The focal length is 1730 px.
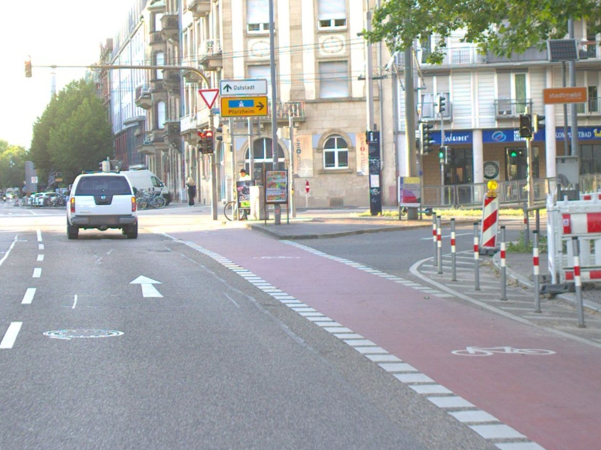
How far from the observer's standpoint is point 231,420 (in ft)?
35.5

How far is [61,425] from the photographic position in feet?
34.6

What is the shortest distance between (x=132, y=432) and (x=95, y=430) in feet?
0.73

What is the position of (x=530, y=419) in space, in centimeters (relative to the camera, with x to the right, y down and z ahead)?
(143, 120, 1085)

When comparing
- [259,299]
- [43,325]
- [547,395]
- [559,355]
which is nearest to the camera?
[547,395]

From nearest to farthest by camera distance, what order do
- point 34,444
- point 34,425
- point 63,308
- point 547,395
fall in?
point 34,444, point 34,425, point 547,395, point 63,308

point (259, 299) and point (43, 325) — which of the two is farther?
point (259, 299)

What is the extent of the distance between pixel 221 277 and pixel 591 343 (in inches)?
429

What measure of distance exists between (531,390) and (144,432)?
3.29 metres

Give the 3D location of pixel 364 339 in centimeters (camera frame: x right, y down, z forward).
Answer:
(59, 106, 1607)

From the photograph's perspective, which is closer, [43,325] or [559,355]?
[559,355]

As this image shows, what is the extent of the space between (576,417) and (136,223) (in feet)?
119

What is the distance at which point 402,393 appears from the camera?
39.9 feet

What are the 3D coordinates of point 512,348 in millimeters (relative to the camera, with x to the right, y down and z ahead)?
(1885, 1095, 15439)

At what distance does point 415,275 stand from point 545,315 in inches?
293

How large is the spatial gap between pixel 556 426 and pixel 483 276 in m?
15.9

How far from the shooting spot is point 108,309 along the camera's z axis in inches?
772

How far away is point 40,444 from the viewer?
9775mm

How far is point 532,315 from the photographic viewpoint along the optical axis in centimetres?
1919

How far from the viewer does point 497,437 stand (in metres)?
10.2

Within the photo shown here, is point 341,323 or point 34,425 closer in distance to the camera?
point 34,425

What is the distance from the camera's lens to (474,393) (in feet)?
39.9

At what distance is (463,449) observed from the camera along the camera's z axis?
9720 mm
